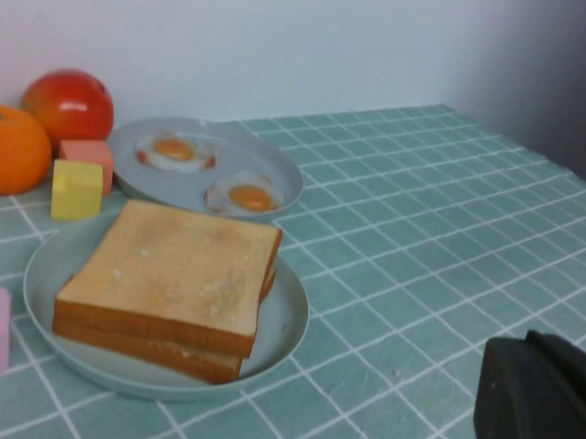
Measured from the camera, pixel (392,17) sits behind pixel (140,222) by 382 mm.
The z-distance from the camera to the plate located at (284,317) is 436 mm.
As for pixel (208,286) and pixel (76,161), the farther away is pixel (76,161).
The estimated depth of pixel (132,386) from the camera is 333 mm.
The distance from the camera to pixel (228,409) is 355 mm.
